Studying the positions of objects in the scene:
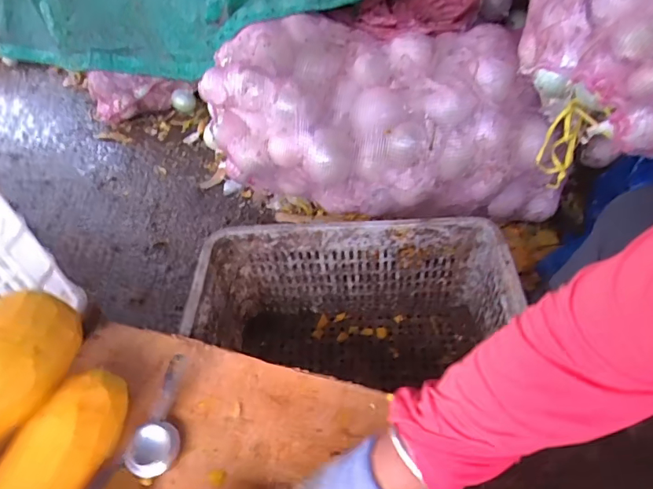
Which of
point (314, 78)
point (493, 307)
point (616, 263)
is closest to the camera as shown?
point (616, 263)

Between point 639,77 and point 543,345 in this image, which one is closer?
point 543,345

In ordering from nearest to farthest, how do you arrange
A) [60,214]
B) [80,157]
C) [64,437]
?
1. [64,437]
2. [60,214]
3. [80,157]

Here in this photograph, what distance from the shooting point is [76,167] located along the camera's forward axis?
1.47 metres

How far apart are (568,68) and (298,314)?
2.251 feet

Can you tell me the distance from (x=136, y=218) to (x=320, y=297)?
0.63m

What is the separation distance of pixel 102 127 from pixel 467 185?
127.5cm

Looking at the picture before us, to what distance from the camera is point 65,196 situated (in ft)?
4.51

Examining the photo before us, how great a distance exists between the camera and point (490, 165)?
88.2 cm

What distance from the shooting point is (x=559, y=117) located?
0.78 m

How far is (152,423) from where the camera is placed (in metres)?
0.57

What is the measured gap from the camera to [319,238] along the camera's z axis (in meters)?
0.84

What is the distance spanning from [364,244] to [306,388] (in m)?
0.33

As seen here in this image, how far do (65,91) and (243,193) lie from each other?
1.09m

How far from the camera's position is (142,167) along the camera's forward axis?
1460mm

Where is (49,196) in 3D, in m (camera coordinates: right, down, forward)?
(-0.818, -0.140, 1.381)

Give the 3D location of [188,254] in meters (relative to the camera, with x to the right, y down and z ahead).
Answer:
(-0.343, 0.025, 1.156)

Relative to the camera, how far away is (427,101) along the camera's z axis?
86.6 cm

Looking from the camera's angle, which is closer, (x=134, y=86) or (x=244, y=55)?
(x=244, y=55)

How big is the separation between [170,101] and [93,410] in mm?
1370

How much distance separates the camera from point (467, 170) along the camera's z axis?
0.89 meters

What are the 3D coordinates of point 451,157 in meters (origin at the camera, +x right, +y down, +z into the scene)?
(0.237, -0.164, 0.873)

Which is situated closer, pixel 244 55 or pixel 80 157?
pixel 244 55
